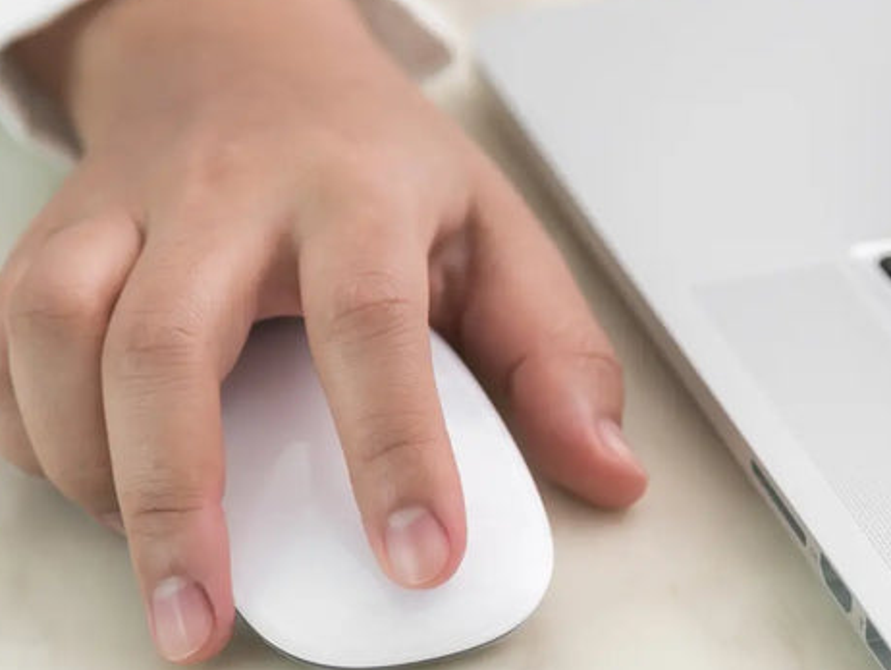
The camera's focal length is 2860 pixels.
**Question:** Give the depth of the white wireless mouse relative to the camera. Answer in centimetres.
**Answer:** 49.5

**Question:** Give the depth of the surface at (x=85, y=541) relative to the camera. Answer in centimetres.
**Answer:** 51.9

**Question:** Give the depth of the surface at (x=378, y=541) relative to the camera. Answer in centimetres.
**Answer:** 48.3

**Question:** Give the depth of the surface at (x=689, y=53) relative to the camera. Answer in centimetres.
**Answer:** 63.2

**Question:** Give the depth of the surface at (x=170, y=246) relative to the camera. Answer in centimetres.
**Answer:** 52.0

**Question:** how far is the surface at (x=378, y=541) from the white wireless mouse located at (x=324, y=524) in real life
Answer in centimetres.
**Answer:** 1.6

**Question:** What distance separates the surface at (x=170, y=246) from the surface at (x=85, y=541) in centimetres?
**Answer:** 5.6

